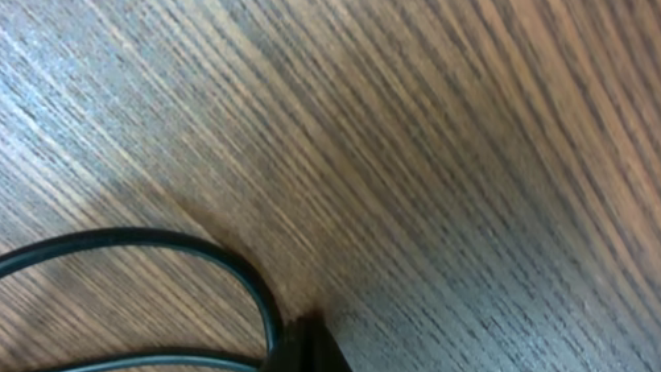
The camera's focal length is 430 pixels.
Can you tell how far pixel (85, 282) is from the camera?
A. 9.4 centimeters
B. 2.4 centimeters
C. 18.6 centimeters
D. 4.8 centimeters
A. 9.4 centimeters
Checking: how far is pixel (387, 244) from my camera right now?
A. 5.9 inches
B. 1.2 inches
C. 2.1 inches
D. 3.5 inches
D. 3.5 inches
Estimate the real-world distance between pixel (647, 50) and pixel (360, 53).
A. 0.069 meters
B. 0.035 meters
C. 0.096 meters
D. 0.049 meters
D. 0.049 meters
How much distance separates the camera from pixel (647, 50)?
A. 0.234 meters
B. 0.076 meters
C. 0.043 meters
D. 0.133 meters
B. 0.076 meters
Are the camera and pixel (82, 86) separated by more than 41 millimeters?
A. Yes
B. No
A. Yes
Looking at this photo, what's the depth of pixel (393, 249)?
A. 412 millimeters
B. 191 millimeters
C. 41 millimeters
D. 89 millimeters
D. 89 millimeters
